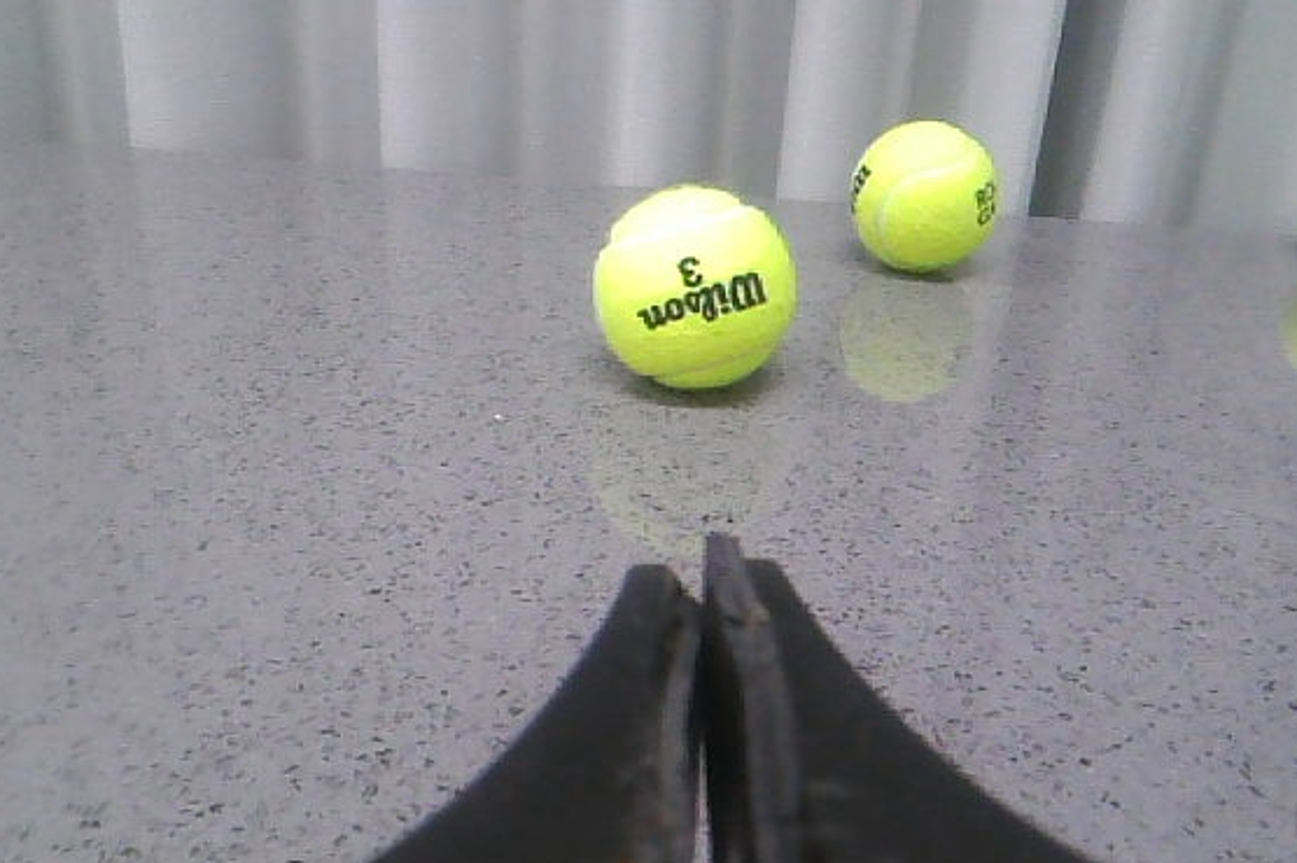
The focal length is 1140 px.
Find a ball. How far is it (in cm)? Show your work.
Position in the image: (691, 278)
Edge pixels: (605, 246), (785, 330)
Size in the image = √((785 - 605)² + (330 - 246)²) = 199 px
Actual size ≈ 6.6 cm
Depth = focal length · actual size / size in the image = 1140 · 6.6 / 199 = 37.8 cm
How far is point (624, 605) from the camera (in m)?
0.111
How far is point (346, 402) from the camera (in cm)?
37.2
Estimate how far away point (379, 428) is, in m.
0.356
